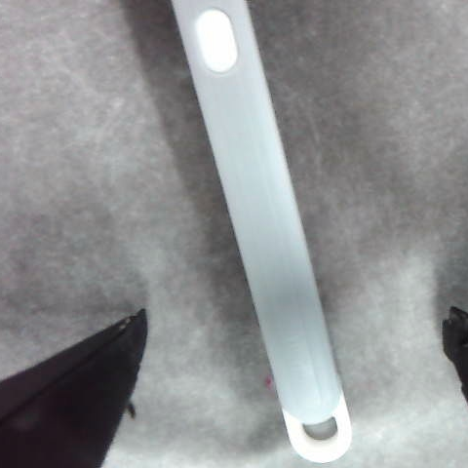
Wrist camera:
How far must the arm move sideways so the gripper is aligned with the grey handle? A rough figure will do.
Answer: Left by 1 cm
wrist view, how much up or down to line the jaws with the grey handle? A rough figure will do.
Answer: Up by 3 cm
